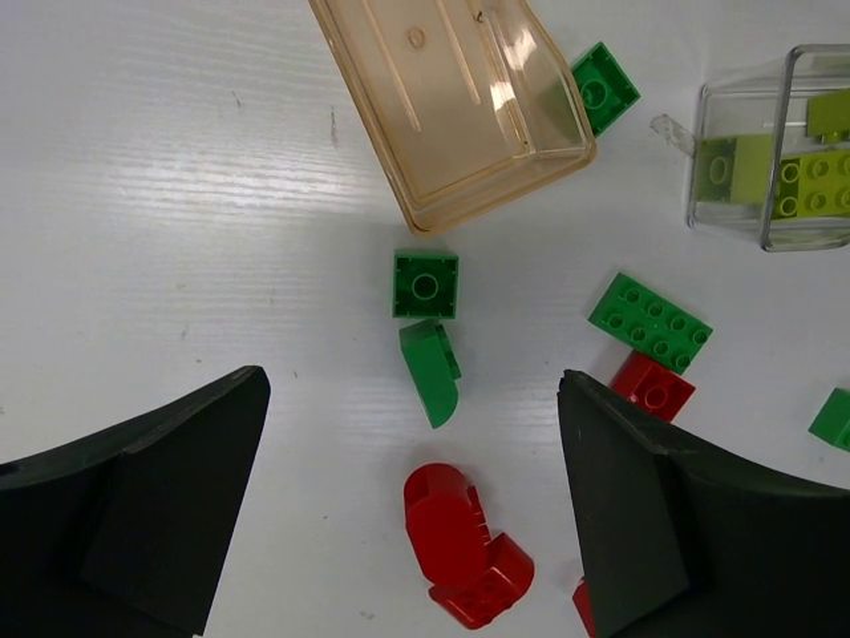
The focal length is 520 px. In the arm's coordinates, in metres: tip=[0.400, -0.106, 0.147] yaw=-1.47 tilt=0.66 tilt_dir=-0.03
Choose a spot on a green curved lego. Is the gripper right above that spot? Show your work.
Green curved lego: at (426, 346)
Spot straight below the gripper: (391, 306)
Offset right in the picture ≈ 0.016 m
Offset up in the picture ≈ -0.018 m
Picture right, in the arm's axes = (cos(yaw), sin(yaw)) = (cos(-1.47), sin(-1.47)) = (0.101, -0.995)
Picture up, in the arm's axes = (-sin(yaw), cos(yaw)) = (0.995, 0.101)
Move = offset right * picture right + offset up * picture up = 0.016 * (0.101, -0.995) + (-0.018) * (0.995, 0.101) = (-0.016, -0.018) m
New position = tip + move = (0.400, -0.106) + (-0.016, -0.018) = (0.384, -0.124) m
Distance to move = sqrt((-0.016)^2 + (-0.018)^2) = 0.024 m
Lined up (within 0.02 m)? 0.024 >= 0.02, so no
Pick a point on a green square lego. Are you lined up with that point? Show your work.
Green square lego: at (426, 275)
Spot straight below the gripper: (391, 306)
Offset right in the picture ≈ 0.017 m
Offset up in the picture ≈ 0.015 m
Picture right, in the arm's axes = (cos(yaw), sin(yaw)) = (cos(-1.47), sin(-1.47)) = (0.101, -0.995)
Picture up, in the arm's axes = (-sin(yaw), cos(yaw)) = (0.995, 0.101)
Move = offset right * picture right + offset up * picture up = 0.017 * (0.101, -0.995) + 0.015 * (0.995, 0.101) = (0.017, -0.015) m
New position = tip + move = (0.400, -0.106) + (0.017, -0.015) = (0.417, -0.121) m
Distance to move = sqrt(0.017^2 + (-0.015)^2) = 0.023 m
Lined up (within 0.02 m)? 0.023 >= 0.02, so no
